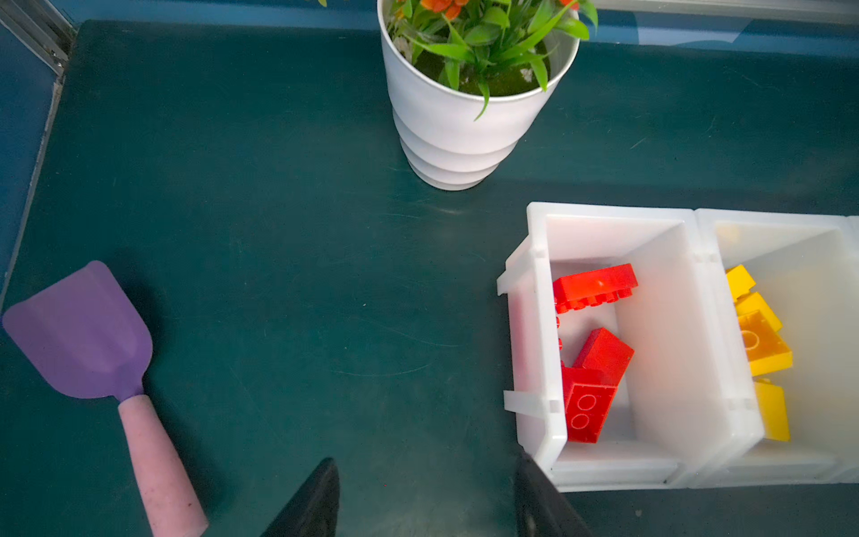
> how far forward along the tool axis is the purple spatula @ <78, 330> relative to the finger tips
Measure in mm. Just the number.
128
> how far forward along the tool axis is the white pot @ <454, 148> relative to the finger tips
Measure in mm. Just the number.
178
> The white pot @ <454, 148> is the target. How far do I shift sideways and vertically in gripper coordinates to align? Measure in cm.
2.5 right, then 7.7 up
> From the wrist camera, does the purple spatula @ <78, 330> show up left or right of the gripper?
left
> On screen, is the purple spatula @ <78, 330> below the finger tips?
no
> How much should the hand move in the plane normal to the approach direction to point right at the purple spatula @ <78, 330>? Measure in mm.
252 left, then 34 down
